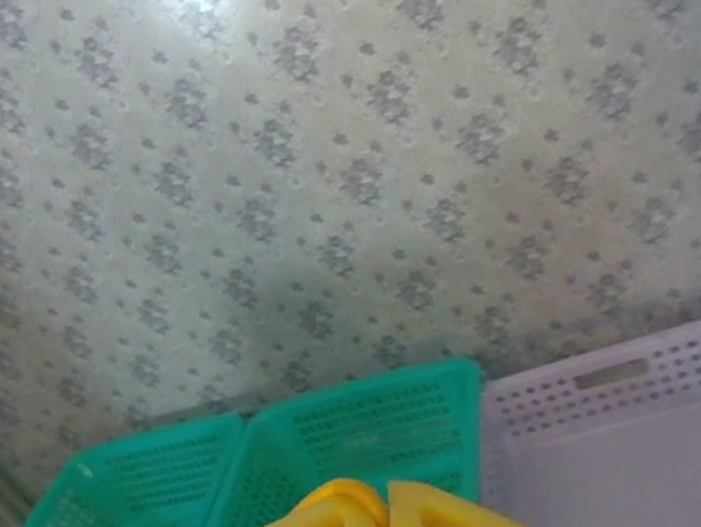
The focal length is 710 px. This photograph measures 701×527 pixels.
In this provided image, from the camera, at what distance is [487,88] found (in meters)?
0.591

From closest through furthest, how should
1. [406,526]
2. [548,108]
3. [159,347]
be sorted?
[406,526] → [548,108] → [159,347]

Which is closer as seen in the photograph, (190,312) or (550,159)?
(550,159)

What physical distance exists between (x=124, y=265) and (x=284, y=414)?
23.2cm

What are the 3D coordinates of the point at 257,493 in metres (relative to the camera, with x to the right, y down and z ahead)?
(-0.092, 0.228, 0.711)

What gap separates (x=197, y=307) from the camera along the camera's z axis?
778 mm

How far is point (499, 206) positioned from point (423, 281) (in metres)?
0.112

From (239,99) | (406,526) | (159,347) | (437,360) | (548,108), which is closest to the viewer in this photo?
(406,526)

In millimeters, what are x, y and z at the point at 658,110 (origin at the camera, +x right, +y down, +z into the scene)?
(254, -126, 575)

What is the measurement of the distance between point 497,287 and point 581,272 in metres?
0.081

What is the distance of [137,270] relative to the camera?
2.505 feet

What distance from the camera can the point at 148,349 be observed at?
0.823 m

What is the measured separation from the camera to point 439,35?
0.575m

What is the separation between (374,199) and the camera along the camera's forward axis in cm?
66.8

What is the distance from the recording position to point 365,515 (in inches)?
3.26

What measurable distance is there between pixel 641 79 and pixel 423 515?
22.08 inches

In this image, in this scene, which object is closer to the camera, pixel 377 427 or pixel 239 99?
pixel 239 99

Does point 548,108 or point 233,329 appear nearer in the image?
point 548,108

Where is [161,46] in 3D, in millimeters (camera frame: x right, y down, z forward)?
(-165, -189, 623)

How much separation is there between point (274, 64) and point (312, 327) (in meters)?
0.284

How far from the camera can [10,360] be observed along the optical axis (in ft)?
2.870

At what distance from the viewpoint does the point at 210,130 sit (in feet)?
2.161

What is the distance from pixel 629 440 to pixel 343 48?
0.433 m
